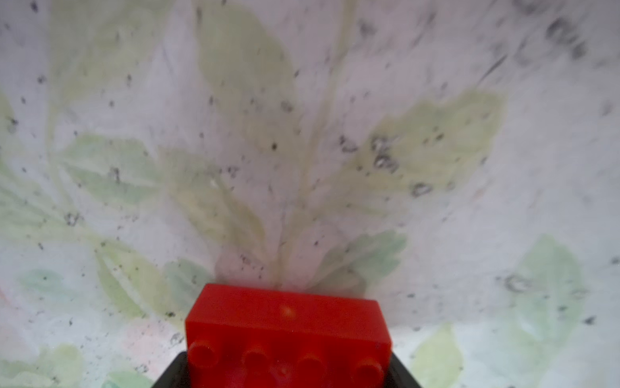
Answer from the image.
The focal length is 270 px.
Euclidean distance the red lego brick @ (x=286, y=323) to the spot at pixel (x=101, y=377) (mm) = 107
the spot at pixel (x=47, y=303) → the spot at pixel (x=519, y=65) length (mm) = 190
the spot at pixel (x=522, y=123) to the spot at pixel (x=143, y=6) straight line (mm) = 118
front-most of the red lego brick @ (x=286, y=323), the spot at pixel (x=47, y=303) = red lego brick @ (x=286, y=323)
the spot at pixel (x=41, y=39) → the spot at pixel (x=441, y=11) length (mm) = 119
sensor-to-spot at pixel (x=441, y=11) distance (mm) = 81
farther from camera (the spot at pixel (x=101, y=377) vs the spot at pixel (x=143, y=6)) = spot at pixel (x=101, y=377)
